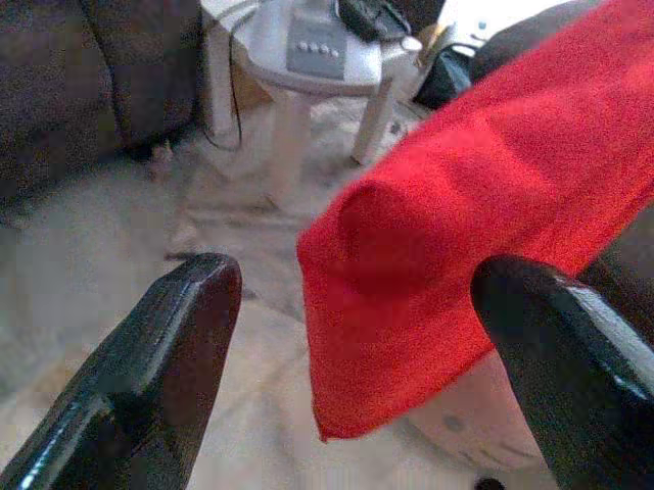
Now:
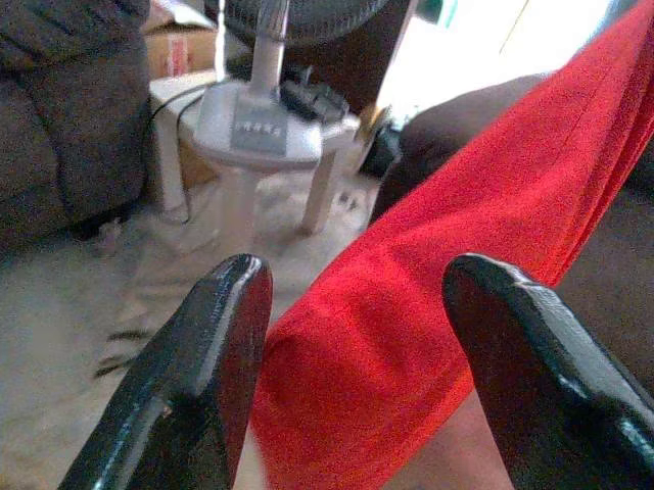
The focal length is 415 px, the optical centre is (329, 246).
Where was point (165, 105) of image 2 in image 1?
[216, 20]
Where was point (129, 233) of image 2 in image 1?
[180, 156]
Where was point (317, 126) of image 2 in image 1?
[377, 47]
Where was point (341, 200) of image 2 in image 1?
[394, 129]
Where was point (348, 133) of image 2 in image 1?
[409, 55]
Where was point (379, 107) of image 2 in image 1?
[442, 25]
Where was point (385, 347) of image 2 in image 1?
moved
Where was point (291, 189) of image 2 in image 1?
[340, 117]
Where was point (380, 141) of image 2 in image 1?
[439, 65]
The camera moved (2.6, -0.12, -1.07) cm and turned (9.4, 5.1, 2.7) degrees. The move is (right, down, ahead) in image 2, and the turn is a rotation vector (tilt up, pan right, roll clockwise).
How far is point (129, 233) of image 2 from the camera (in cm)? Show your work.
In image 1: (180, 156)
Lens distortion: small
Corrected for the turn = (180, 156) rotated by (-9.4, -5.1, -2.7) degrees = (138, 232)
Disparity in x = 138 - 129 = 9 px, too small to triangulate
Depth by eye ~ 92.8 cm
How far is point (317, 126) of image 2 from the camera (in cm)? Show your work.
In image 1: (377, 47)
Lens distortion: small
Corrected for the turn = (377, 47) rotated by (-9.4, -5.1, -2.7) degrees = (331, 125)
Disparity in x = 331 - 317 = 14 px
Pixels from centre = 331 - 329 = 2 px
Depth = (focal length * move right - pixels from centre * move ahead) / disparity = (415 * 2.6 - 2 * (-1.07)) / 14 = (1079 - (-2.14)) / 14 = 1081.14 / 14 = 77.2 cm
